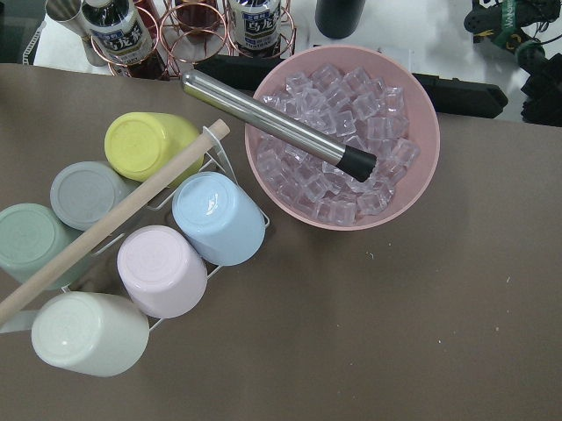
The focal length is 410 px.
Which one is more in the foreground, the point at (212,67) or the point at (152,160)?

The point at (152,160) is closest.

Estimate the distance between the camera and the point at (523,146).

Maybe 51.8 cm.

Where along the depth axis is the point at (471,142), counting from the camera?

It's about 51.7 cm away.

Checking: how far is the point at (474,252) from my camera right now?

Roughly 49.3 cm from the viewpoint.

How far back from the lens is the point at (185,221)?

33.0 cm from the camera.

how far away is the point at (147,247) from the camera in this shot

The depth is 32.6 cm.

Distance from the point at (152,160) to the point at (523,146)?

~45.4 cm

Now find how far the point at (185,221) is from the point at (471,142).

~38.1 cm

